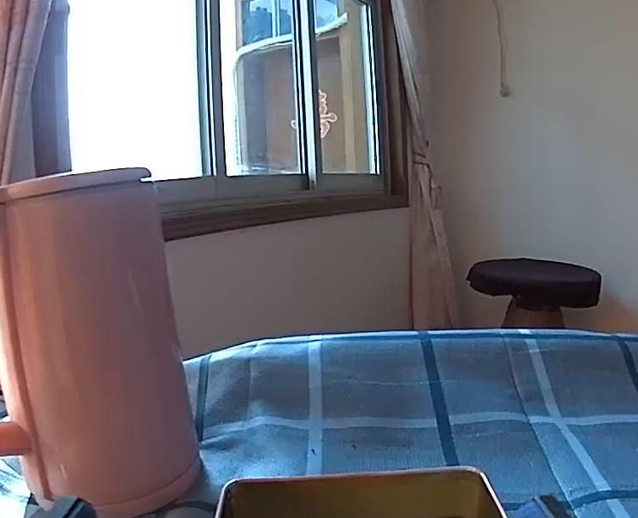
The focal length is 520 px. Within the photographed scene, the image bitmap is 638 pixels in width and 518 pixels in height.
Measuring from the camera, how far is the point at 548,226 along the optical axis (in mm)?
2421

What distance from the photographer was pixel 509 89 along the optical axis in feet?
7.98

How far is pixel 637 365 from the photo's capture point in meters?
0.43

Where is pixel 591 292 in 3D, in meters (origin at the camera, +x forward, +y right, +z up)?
(1.937, 1.132, -0.099)

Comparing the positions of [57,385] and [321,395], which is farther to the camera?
[321,395]

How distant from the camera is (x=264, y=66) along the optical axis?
176.3 centimetres

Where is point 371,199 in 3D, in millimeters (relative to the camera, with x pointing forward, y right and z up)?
(2184, 221, 258)

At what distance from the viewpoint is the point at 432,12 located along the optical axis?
2.57m

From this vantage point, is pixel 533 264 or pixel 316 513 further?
pixel 533 264

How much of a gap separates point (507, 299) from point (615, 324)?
58.7cm

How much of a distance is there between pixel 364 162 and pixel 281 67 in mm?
700

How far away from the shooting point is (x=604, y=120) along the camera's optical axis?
2192mm

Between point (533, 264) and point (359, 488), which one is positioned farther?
point (533, 264)

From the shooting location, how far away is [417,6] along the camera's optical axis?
7.305 ft

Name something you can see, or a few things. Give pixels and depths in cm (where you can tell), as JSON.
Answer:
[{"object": "blue plaid tablecloth", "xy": [531, 419], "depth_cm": 38.8}, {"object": "desk", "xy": [574, 419], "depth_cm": 38.6}, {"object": "tin", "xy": [362, 495], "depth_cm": 27.1}, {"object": "smooth pink plastic kettle", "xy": [75, 343], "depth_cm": 28.9}, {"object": "sliding glass window", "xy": [227, 39]}]

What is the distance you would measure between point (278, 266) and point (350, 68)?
114.5cm

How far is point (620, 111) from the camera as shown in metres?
2.14

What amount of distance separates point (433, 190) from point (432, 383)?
214.9cm
